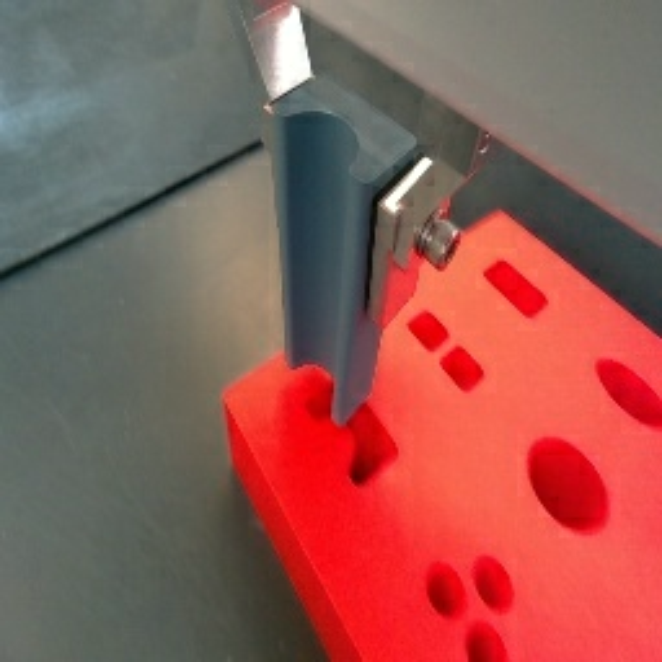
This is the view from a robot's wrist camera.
Operator: I want to know how far the spot at pixel [223, 234] is from the camera. Answer in inches. No need to be exact. Say it as you would aloud.
Robot: Thirteen inches
Operator: Tell me the distance from the viewpoint to the spot at pixel [91, 371]. Answer in inches. No need to be exact. Say it as you would aloud.
Robot: Ten inches
Operator: Checking: how far is the spot at pixel [50, 303] from my camera right now? Answer in inches. No need to be exact. Say it as you would aloud.
Robot: Eleven inches
Operator: Is the spot at pixel [179, 515] or the spot at pixel [378, 608] the nearer one?
Robot: The spot at pixel [378, 608]
